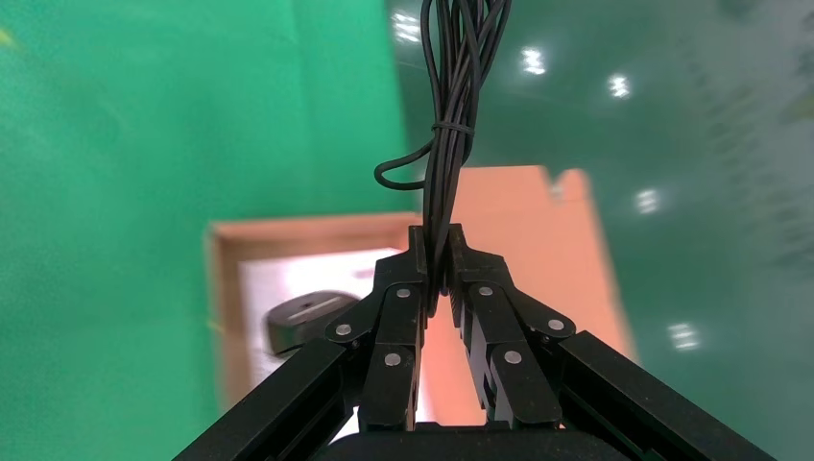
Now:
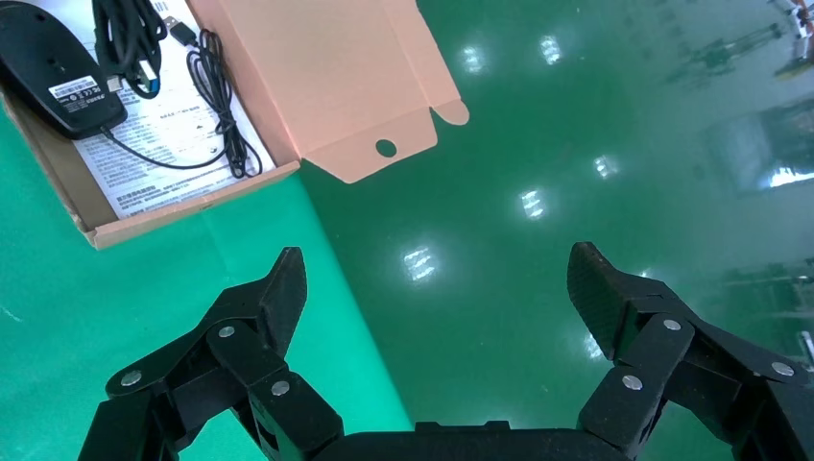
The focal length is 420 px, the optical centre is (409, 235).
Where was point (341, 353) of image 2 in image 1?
out of view
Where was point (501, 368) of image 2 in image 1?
out of view
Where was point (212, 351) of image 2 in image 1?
on the gripper
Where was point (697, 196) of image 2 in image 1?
out of view
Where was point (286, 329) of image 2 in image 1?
on the gripper
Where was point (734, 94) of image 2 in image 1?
out of view
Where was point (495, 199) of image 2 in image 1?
out of view
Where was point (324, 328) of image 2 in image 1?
out of view
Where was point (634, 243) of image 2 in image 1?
out of view
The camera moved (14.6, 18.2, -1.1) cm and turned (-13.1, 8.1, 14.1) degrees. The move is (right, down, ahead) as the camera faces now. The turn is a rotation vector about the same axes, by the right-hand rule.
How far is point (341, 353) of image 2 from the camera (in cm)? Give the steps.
In image 1: out of view, so can't triangulate
Estimated depth ≈ 43.7 cm
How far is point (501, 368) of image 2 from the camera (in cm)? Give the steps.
In image 1: out of view, so can't triangulate
Estimated depth ≈ 54.3 cm
